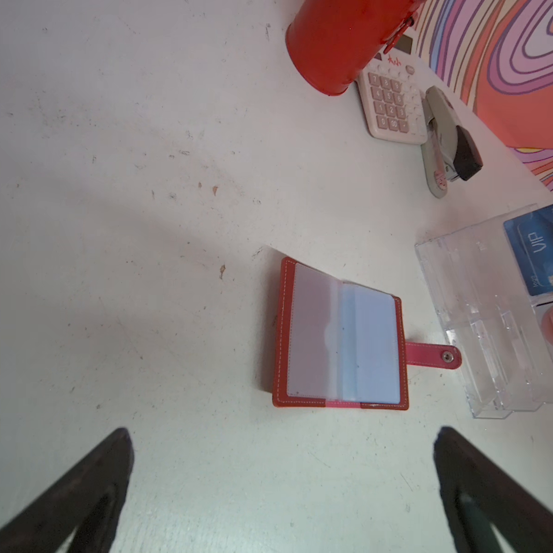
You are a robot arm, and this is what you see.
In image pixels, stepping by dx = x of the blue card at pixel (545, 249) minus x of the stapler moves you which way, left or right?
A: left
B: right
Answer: B
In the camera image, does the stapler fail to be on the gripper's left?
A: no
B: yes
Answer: B
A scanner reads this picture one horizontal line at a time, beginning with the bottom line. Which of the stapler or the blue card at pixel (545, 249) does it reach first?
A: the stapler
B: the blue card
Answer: B
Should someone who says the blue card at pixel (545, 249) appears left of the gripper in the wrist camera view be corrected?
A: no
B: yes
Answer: B
